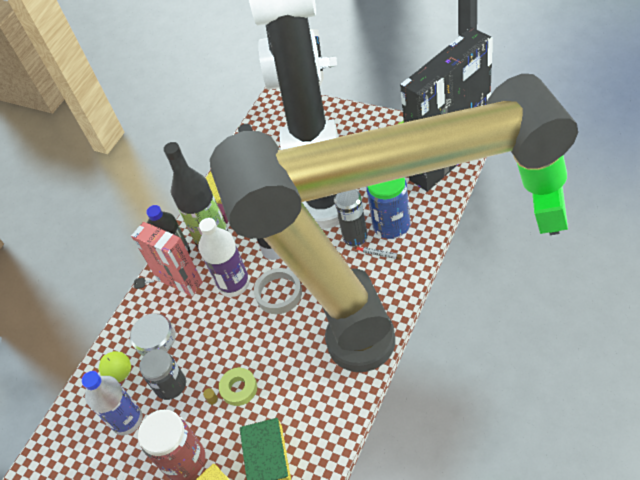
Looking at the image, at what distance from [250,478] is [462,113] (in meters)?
0.694

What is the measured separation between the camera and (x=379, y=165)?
1.047 m

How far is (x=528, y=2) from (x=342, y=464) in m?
2.351

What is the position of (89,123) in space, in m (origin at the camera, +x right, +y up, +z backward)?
(-0.846, 0.428, -2.786)

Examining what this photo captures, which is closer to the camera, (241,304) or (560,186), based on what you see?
(560,186)

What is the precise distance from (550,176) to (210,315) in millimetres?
718

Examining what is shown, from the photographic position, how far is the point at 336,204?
58.38 inches

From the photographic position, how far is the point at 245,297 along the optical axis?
5.072 ft

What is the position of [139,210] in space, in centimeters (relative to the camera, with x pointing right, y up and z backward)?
(-64.8, 10.6, -272.4)

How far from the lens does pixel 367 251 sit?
1.554 meters

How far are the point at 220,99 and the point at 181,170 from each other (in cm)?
163.5

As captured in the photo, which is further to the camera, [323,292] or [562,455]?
[562,455]

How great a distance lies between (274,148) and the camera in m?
1.026

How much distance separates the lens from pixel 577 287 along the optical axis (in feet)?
7.434

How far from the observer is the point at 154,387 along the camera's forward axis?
1388 millimetres

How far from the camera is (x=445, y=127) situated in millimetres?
1082
